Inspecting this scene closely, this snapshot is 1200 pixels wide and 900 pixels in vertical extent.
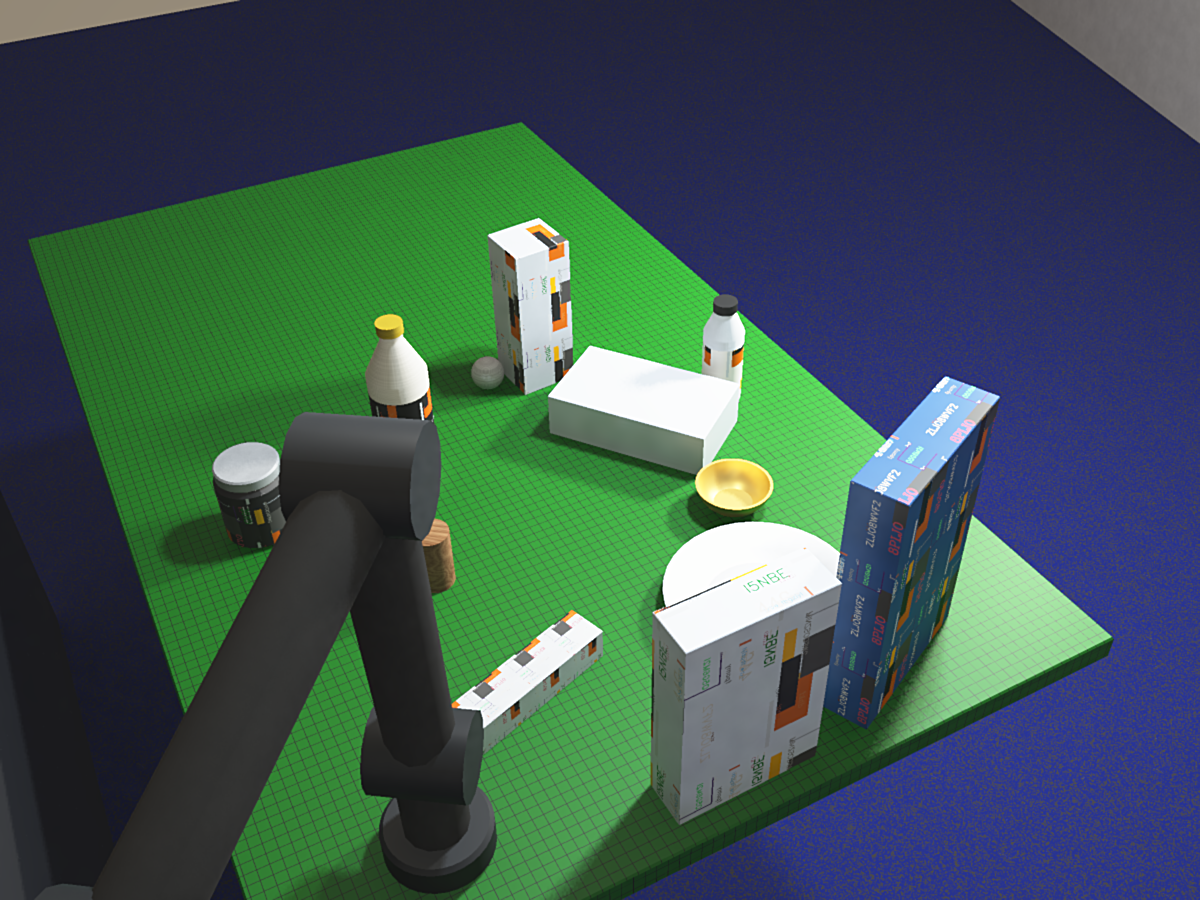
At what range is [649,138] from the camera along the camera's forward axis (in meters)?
3.989

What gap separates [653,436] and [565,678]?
0.359m

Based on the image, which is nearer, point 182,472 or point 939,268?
point 182,472

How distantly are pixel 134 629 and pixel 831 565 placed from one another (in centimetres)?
157.2

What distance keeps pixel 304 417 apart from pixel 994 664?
77.5 cm

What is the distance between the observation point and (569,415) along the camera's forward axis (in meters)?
1.487

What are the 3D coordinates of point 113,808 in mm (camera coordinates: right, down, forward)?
(-818, 603, 2042)

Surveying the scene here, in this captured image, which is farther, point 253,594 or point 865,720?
point 865,720

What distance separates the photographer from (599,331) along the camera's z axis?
5.561 ft

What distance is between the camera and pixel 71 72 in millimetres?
4513

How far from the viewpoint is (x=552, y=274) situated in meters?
1.499

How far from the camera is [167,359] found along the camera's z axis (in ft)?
5.452

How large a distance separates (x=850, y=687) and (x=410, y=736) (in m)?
0.438

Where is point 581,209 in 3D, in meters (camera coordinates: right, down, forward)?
(-0.030, -0.390, 1.969)

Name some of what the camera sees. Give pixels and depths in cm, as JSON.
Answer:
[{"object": "bowl", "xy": [734, 487], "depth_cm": 142.8}]

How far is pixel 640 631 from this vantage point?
1263 millimetres

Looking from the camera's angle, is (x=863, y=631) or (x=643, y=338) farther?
(x=643, y=338)

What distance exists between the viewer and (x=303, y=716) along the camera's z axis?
46.70 inches
